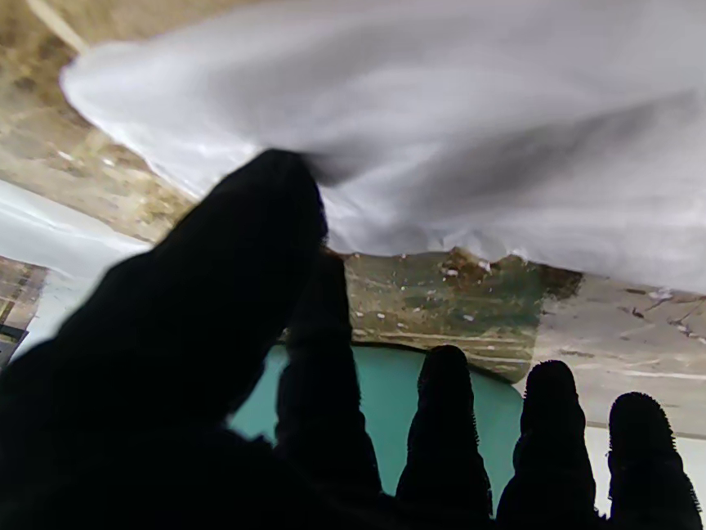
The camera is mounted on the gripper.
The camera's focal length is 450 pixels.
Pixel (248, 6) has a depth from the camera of 2.6 in.
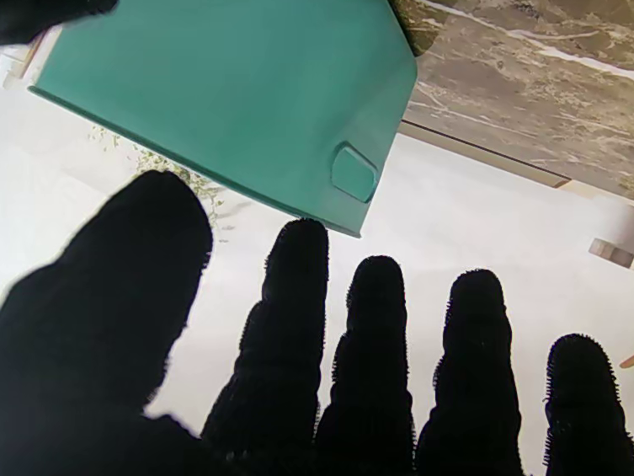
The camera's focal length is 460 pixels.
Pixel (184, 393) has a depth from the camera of 28.3 in.
